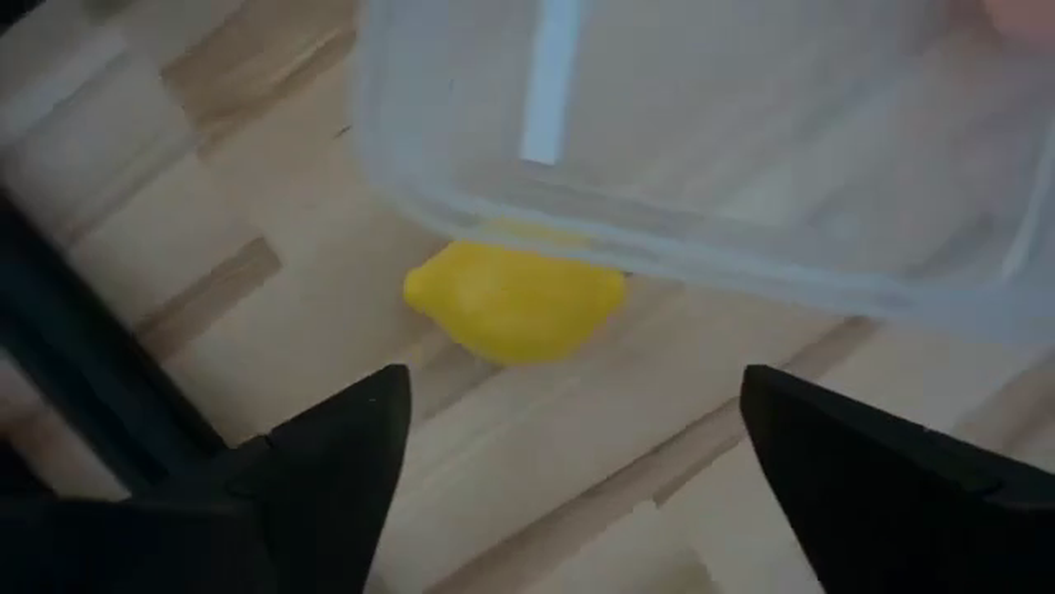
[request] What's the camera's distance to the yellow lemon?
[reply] That's 15.0 cm.
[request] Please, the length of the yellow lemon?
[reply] About 6.0 cm.
